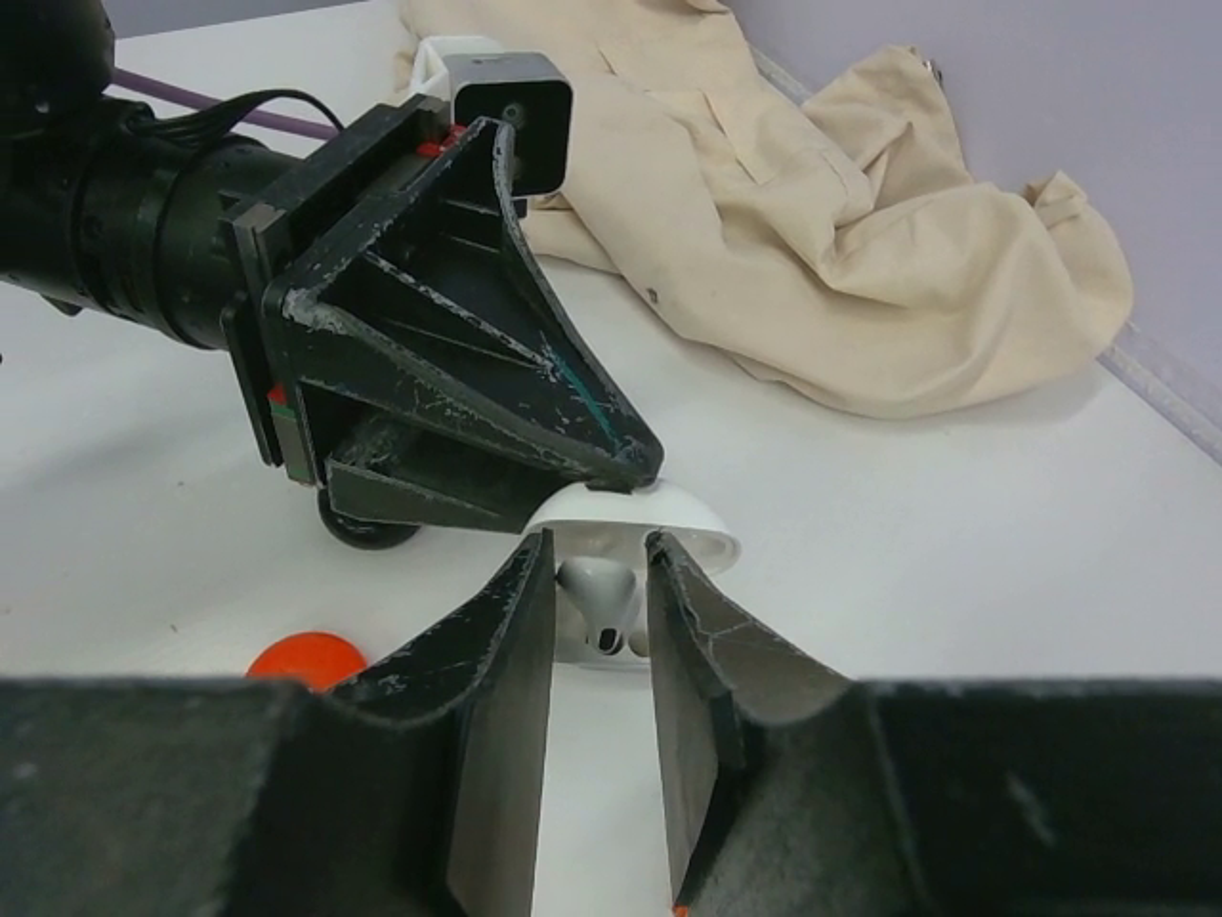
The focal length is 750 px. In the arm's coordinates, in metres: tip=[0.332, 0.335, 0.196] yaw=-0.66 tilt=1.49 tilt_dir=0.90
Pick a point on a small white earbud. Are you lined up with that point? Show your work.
Small white earbud: pixel (600, 587)
Where the gripper would land if it went straight down: (601, 546)
Gap right in the image ≈ 0.001 m
Gap up in the image ≈ -0.005 m
Image right, in the arm's axes = (cos(yaw), sin(yaw)) = (cos(-0.66), sin(-0.66)) = (0.790, -0.613)
Image up, in the arm's axes = (-sin(yaw), cos(yaw)) = (0.613, 0.790)
Move = gap right * image right + gap up * image up = 0.001 * (0.790, -0.613) + (-0.005) * (0.613, 0.790) = (-0.002, -0.005) m
New position = tip + move = (0.332, 0.335) + (-0.002, -0.005) = (0.330, 0.330) m
Length of the move = sqrt((-0.002)^2 + (-0.005)^2) = 0.005 m
Lined up (within 0.02 m)? 0.005 < 0.02, so yes
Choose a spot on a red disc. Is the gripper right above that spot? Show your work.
Red disc: pixel (319, 660)
Where the gripper would land if it went straight down: (601, 546)
Gap right in the image ≈ -0.079 m
Gap up in the image ≈ 0.028 m, ignoring height (the point only appears below the landing spot because of the viewpoint)
Image right, in the arm's axes = (cos(yaw), sin(yaw)) = (cos(-0.66), sin(-0.66)) = (0.790, -0.613)
Image up, in the arm's axes = (-sin(yaw), cos(yaw)) = (0.613, 0.790)
Move = gap right * image right + gap up * image up = -0.079 * (0.790, -0.613) + 0.028 * (0.613, 0.790) = (-0.045, 0.071) m
New position = tip + move = (0.332, 0.335) + (-0.045, 0.071) = (0.287, 0.406) m
Length of the move = sqrt((-0.045)^2 + 0.071^2) = 0.084 m
Lined up (within 0.02 m)? 0.084 >= 0.02, so no
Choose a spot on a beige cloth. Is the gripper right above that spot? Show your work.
Beige cloth: pixel (821, 239)
Where the gripper would land if it went straight down: (601, 546)
Gap right in the image ≈ 0.149 m
Gap up in the image ≈ 0.274 m
Image right, in the arm's axes = (cos(yaw), sin(yaw)) = (cos(-0.66), sin(-0.66)) = (0.790, -0.613)
Image up, in the arm's axes = (-sin(yaw), cos(yaw)) = (0.613, 0.790)
Move = gap right * image right + gap up * image up = 0.149 * (0.790, -0.613) + 0.274 * (0.613, 0.790) = (0.286, 0.125) m
New position = tip + move = (0.332, 0.335) + (0.286, 0.125) = (0.618, 0.460) m
Length of the move = sqrt(0.286^2 + 0.125^2) = 0.312 m
Lined up (within 0.02 m)? 0.312 >= 0.02, so no
